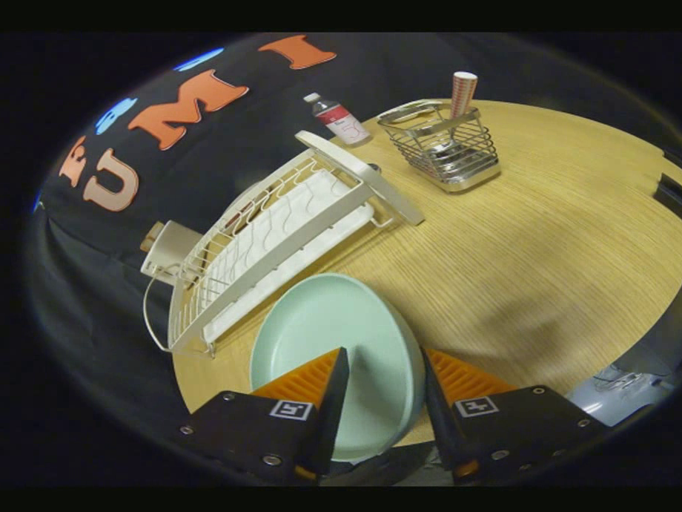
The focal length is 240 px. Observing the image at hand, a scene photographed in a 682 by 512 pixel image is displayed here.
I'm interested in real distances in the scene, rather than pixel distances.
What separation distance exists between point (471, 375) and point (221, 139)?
75.6cm

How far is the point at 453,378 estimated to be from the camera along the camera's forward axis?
0.294ft

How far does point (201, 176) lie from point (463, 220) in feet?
2.361

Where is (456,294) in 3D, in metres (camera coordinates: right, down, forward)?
(0.087, 0.028, 0.161)

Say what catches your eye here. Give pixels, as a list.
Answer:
- single white wire dish rack [262,245]
- round light-wood table [558,252]
- shiny spoon [445,150]

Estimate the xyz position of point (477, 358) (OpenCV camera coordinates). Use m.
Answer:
(0.090, 0.067, 0.122)

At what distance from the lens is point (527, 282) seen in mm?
128

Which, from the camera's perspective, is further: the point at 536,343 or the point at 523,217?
the point at 523,217

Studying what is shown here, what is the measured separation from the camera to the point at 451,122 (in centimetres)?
17.7

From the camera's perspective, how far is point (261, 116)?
21.81 inches

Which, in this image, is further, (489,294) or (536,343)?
(489,294)

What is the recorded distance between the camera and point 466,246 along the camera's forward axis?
0.180 metres

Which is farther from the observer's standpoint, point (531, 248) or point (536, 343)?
point (531, 248)

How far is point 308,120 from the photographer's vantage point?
0.617 meters

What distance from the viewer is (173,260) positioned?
1.662 feet

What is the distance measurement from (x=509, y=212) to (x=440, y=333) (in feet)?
0.441

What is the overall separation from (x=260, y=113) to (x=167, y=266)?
0.505 meters

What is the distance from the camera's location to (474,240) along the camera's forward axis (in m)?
0.179
